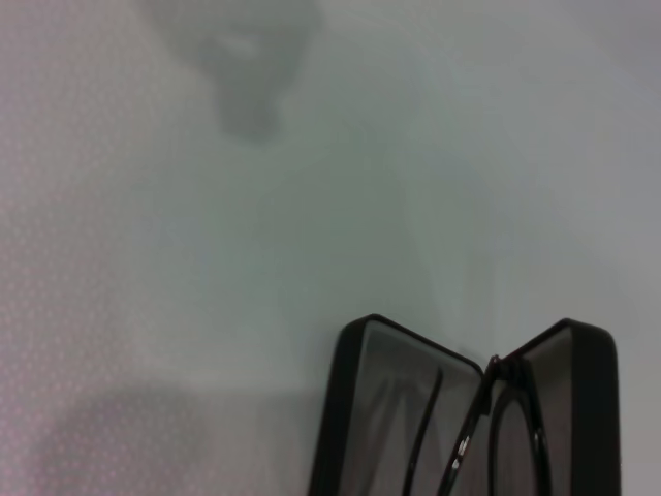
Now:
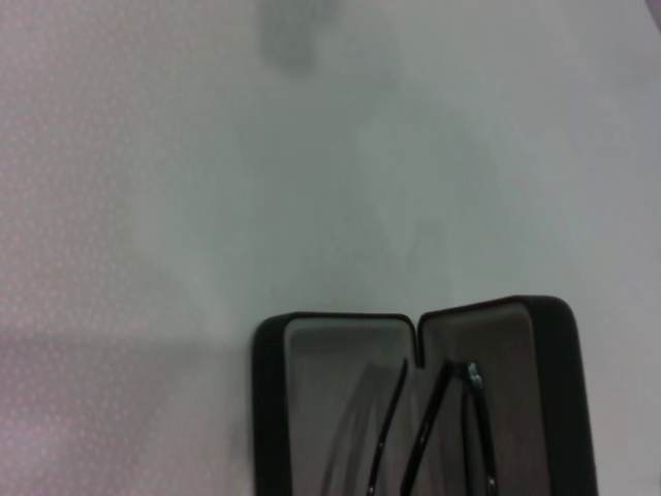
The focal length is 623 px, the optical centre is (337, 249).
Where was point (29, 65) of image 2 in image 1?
[32, 201]
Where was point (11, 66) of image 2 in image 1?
[16, 206]
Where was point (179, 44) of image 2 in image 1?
[164, 146]
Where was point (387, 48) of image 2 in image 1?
[370, 92]
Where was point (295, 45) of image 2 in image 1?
[276, 116]
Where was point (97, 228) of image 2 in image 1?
[113, 330]
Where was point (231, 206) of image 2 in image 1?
[235, 280]
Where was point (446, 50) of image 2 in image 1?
[432, 77]
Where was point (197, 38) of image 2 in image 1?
[180, 136]
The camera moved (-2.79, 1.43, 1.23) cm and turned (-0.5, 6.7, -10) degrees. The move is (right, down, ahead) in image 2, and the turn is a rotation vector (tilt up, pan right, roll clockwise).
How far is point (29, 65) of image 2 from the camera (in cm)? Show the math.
Same point in image 1: (32, 201)
Lens distortion: small
Corrected for the turn = (32, 201) rotated by (0.5, -6.7, 10) degrees = (-50, 130)
Parallax in x = -50 - 29 = -79 px
Pixels from centre = -50 - 337 = -387 px
Depth = (focal length * move right - pixels from centre * move ahead) / parallax = (623 * (-2.79) - (-387) * 1.23) / (-79) = (-1738.17 - (-476.01)) / (-79) = -1262.16 / (-79) = 16.0 cm
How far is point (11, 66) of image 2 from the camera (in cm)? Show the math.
Same point in image 1: (16, 206)
Lens distortion: small
Corrected for the turn = (16, 206) rotated by (0.5, -6.7, 10) degrees = (-68, 132)
Parallax in x = -68 - 11 = -79 px
Pixels from centre = -68 - 337 = -405 px
Depth = (focal length * move right - pixels from centre * move ahead) / parallax = (623 * (-2.79) - (-405) * 1.23) / (-79) = (-1738.17 - (-498.15)) / (-79) = -1240.02 / (-79) = 15.7 cm
